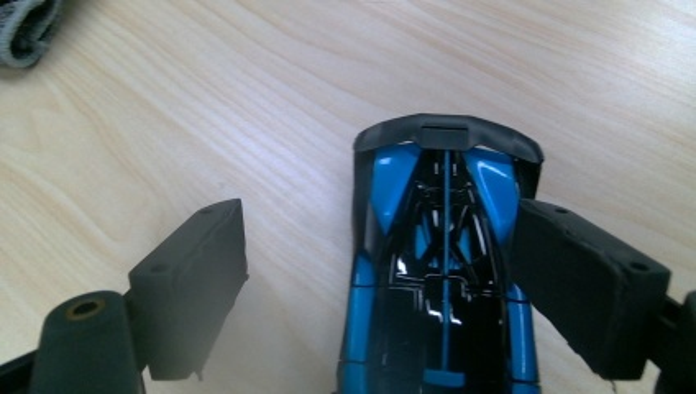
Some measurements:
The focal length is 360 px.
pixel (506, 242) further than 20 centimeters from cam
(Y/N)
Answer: N.
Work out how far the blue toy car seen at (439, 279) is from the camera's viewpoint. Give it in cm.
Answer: About 12.0 centimeters.
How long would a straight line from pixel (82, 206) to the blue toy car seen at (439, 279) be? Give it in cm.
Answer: About 16.7 centimeters.
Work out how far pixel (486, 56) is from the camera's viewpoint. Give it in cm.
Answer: About 18.0 centimeters.
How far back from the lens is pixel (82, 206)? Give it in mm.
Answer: About 170 millimeters.
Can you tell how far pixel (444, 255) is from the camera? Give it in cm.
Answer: About 12.2 centimeters.
